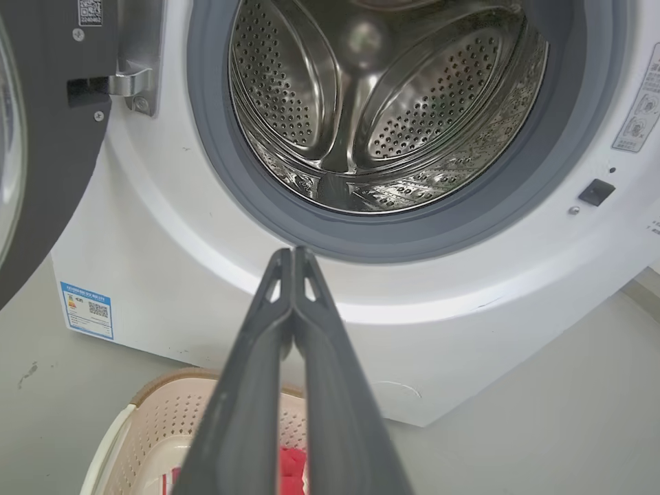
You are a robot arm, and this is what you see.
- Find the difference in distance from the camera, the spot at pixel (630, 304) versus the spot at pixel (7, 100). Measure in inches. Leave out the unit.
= 45.5
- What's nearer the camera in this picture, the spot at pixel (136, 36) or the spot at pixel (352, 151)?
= spot at pixel (136, 36)
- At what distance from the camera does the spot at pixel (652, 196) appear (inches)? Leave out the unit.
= 11.9
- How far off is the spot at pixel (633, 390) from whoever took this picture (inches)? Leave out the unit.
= 36.1
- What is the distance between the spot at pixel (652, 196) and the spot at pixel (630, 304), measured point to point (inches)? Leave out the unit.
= 49.9
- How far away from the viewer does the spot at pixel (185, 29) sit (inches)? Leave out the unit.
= 9.6
